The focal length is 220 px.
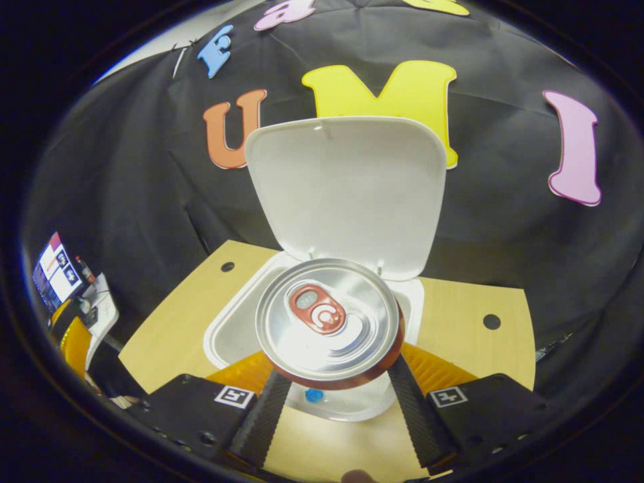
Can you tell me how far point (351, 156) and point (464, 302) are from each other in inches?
20.87

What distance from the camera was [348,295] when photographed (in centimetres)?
9.6

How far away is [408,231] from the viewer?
18.5cm

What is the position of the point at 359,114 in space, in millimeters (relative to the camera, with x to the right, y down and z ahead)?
(72, -318, 387)

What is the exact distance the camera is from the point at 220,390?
0.200 ft

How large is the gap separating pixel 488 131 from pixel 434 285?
0.47 m

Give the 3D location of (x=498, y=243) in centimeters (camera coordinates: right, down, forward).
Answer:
(41.3, 0.1, 38.0)

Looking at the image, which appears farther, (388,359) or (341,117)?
(341,117)

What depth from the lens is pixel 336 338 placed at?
0.08m

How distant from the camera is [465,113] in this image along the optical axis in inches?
10.80

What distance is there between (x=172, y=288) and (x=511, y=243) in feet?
4.45

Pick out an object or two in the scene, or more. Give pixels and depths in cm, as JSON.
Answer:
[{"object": "pop can", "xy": [328, 322], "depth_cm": 8.6}, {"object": "bin", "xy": [227, 332], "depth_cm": 19.9}]

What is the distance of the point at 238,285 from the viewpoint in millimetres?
622

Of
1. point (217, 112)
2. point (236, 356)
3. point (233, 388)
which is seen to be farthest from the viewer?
point (217, 112)

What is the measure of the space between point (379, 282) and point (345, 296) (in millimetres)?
18

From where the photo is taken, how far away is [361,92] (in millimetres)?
355

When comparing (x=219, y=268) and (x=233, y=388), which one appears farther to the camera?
(x=219, y=268)

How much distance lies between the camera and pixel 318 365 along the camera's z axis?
80 millimetres
